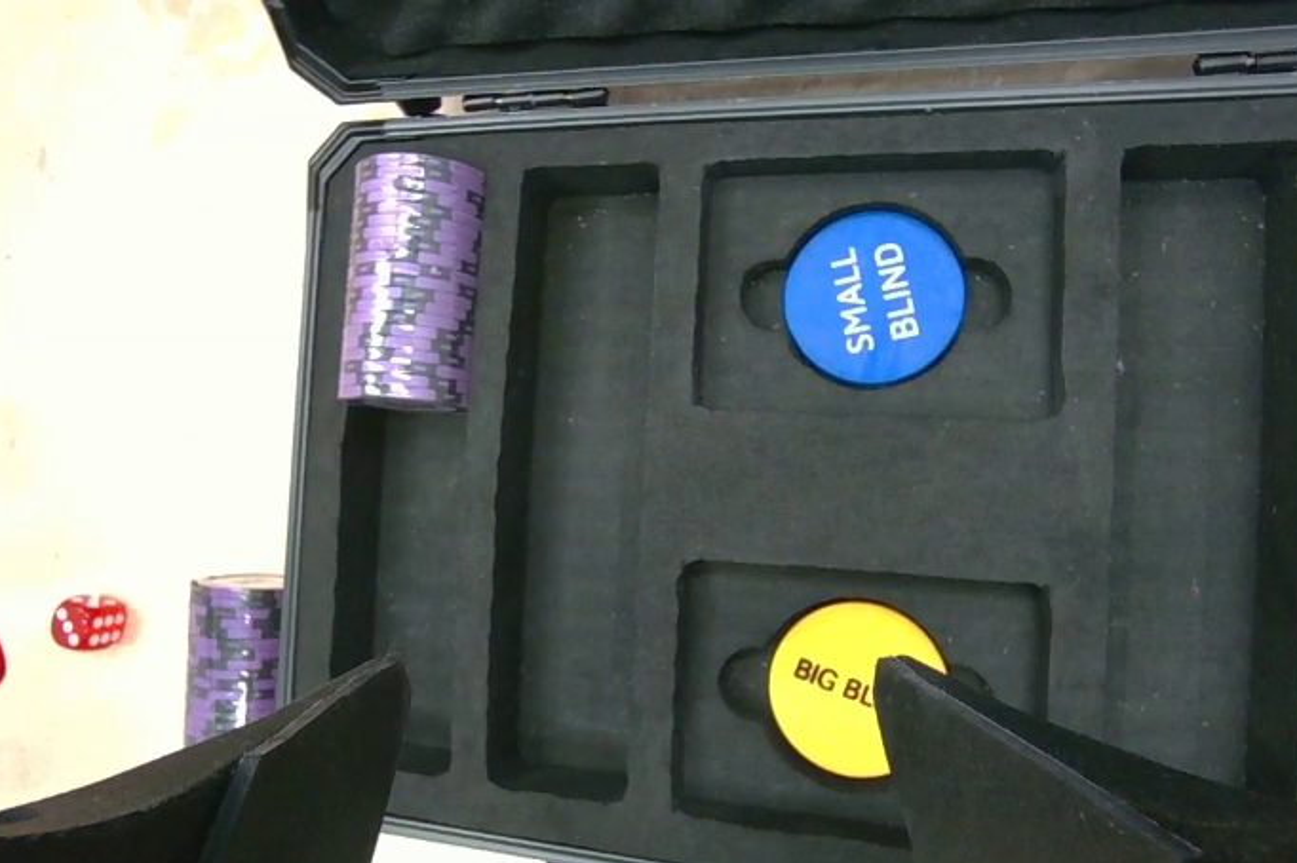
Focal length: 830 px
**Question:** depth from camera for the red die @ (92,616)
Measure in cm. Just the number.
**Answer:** 31.0

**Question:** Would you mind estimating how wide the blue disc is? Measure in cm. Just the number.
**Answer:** 4.8

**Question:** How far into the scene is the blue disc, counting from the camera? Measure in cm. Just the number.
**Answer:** 22.7

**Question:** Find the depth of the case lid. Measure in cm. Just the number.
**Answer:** 24.5

